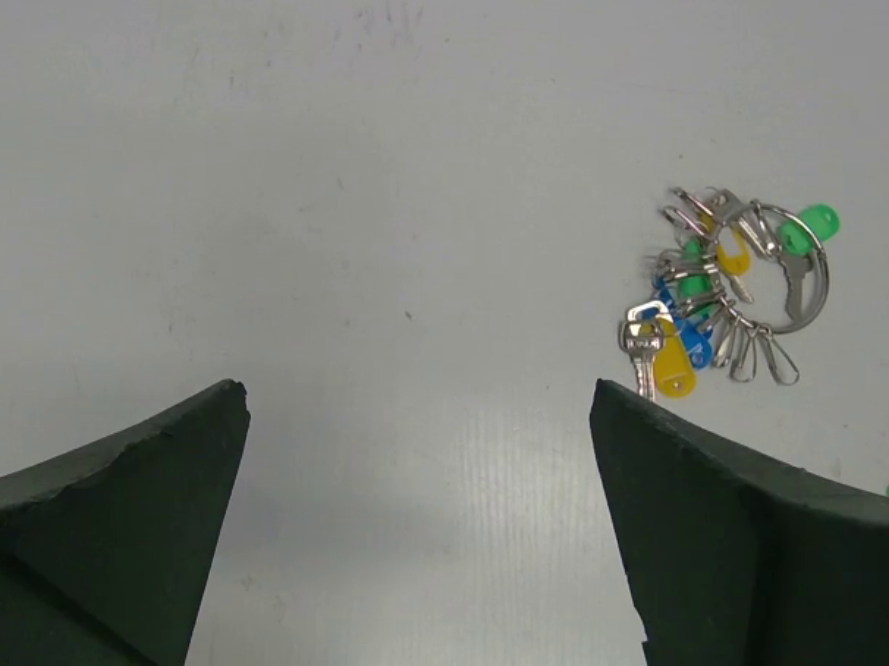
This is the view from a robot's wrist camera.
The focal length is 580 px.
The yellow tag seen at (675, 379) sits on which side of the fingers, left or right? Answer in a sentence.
To reach the yellow tag seen at (675, 379), the hand has to go right.
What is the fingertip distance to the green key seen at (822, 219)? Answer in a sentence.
The separation between the fingertips and the green key seen at (822, 219) measures 13.9 inches.
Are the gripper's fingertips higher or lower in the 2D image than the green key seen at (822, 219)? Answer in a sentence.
In the 2D image, the gripper's fingertips appear lower than the green key seen at (822, 219).
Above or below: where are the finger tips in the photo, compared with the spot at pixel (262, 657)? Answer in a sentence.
The finger tips appear above the spot at pixel (262, 657) in the photo.
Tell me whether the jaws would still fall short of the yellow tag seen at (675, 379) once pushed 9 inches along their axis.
No.
